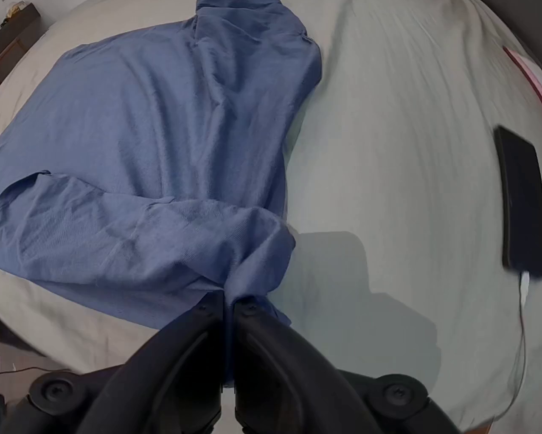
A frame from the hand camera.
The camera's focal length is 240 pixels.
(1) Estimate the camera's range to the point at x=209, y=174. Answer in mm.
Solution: 173 mm.
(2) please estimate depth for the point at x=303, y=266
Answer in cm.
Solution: 16.6 cm.
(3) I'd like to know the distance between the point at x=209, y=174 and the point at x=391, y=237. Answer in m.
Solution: 0.143 m.
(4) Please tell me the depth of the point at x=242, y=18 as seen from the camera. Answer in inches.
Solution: 9.8 in.
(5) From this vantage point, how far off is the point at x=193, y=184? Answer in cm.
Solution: 17.8 cm.
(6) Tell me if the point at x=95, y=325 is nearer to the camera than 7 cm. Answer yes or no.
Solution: No.
